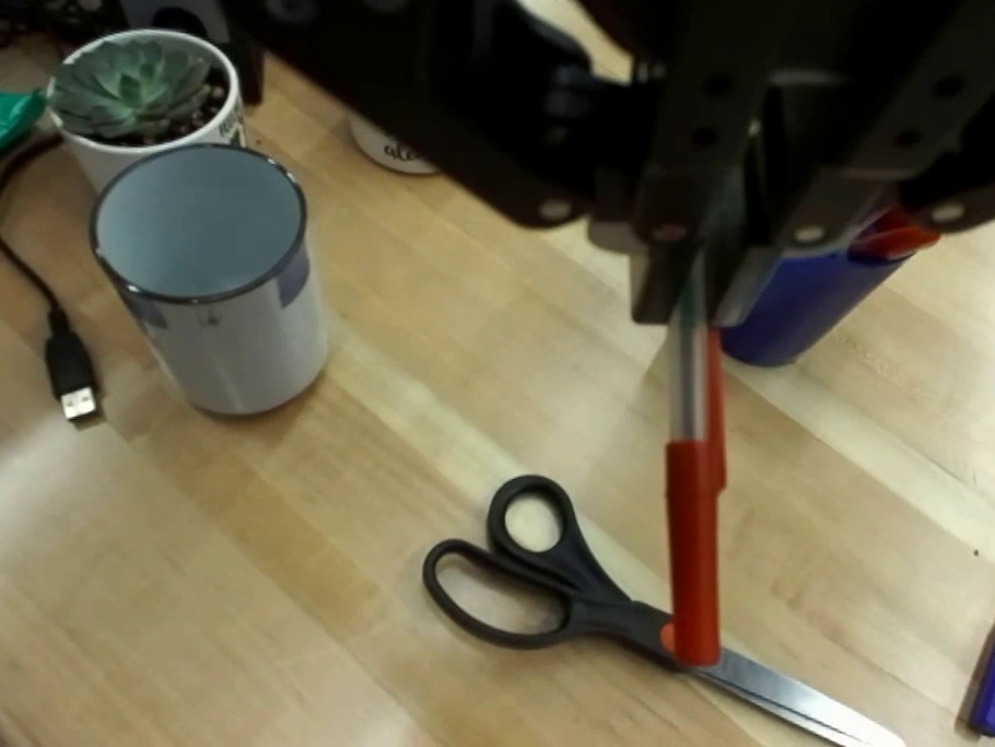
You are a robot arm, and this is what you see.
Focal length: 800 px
Please tell me how long the grey mug near (245, 330) is. Roughly is fine. Reply in plain English. close to 0.12 m
What's the as-the-crow-flies distance from the grey mug near (245, 330) to the cup near (786, 316)? Roughly is fine. Reply in plain English. About 0.24 m apart.
Which sits further from the lens, the cup near (786, 316) or the grey mug near (245, 330)? Reply in plain English. The cup is further away.
Let's figure out how wide the grey mug near (245, 330) is. Roughly is fine. Reply in plain English. My estimate is 0.08 m.
